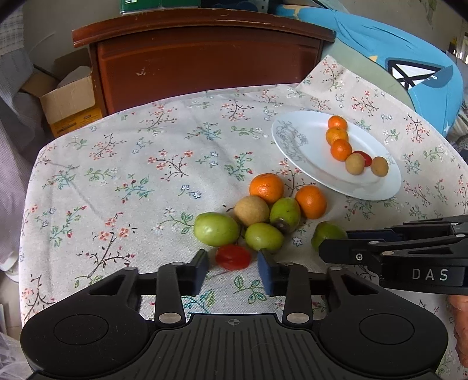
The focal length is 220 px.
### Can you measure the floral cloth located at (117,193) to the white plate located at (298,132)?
0.254 m

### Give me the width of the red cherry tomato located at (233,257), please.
0.027 m

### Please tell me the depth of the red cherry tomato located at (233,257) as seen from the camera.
0.158 m

